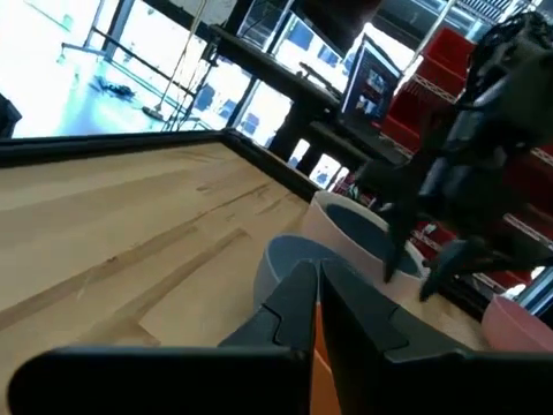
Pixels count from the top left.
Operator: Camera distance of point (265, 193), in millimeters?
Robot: Its depth is about 701 millimeters.
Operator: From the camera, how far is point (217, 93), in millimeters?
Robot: Looks like 3295 millimeters.
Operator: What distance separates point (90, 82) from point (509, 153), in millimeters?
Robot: About 3253 millimeters, straight-line.
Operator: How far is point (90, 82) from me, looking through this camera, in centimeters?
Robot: About 294.0 centimeters from the camera.
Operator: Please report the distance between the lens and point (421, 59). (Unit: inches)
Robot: Somewhere near 69.4 inches.
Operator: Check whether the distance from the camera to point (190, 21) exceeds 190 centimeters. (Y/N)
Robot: Y
